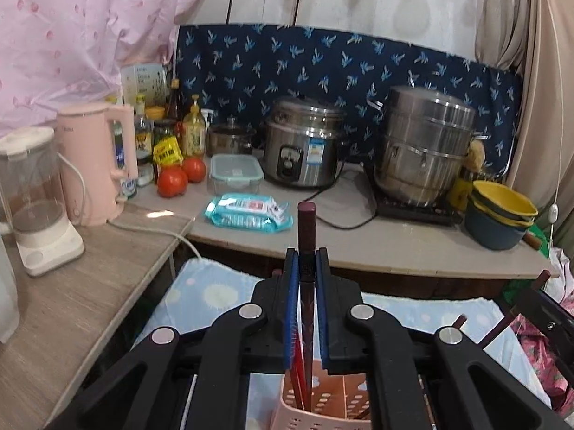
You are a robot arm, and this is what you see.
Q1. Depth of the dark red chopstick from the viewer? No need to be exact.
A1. 12 cm.

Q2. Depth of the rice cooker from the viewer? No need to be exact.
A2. 82 cm.

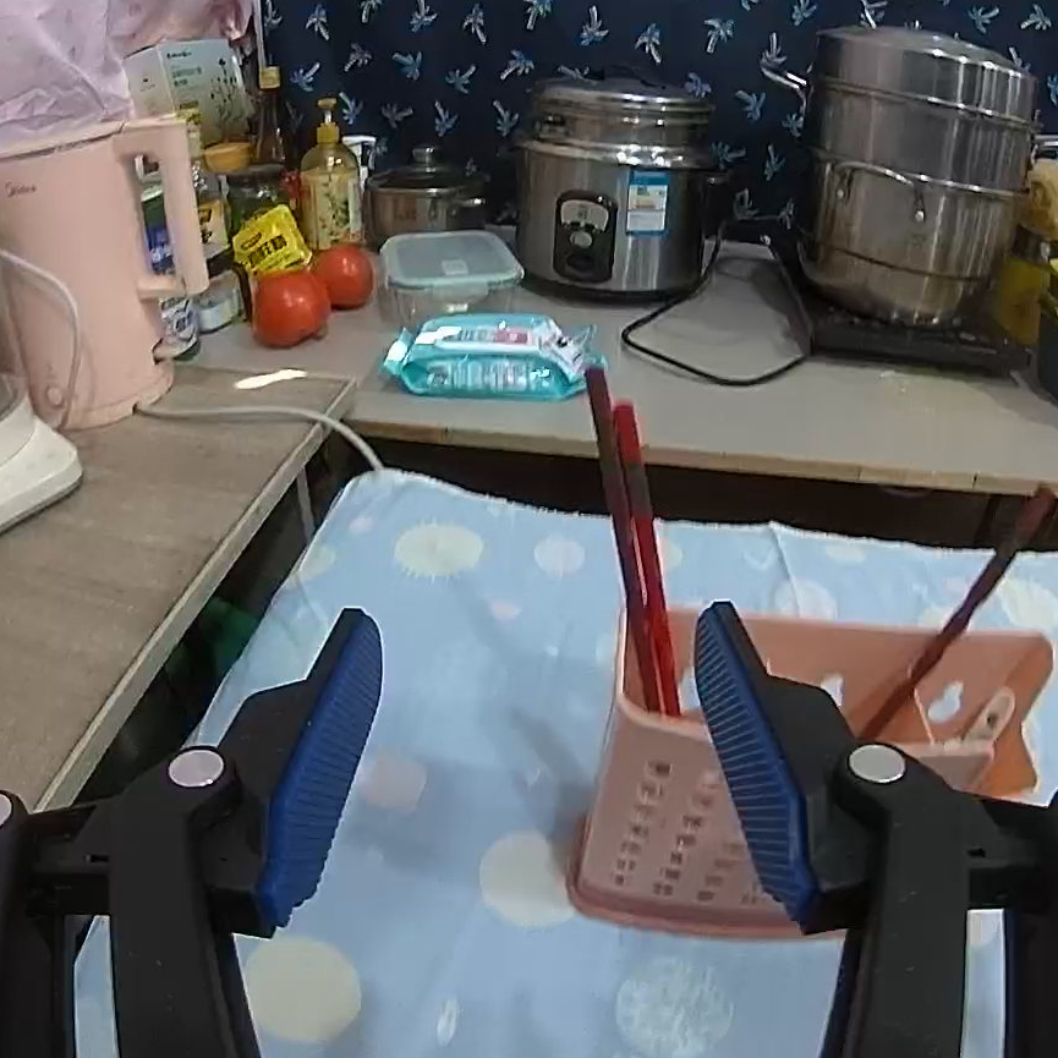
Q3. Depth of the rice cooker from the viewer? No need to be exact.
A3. 83 cm.

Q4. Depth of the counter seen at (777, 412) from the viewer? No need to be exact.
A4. 68 cm.

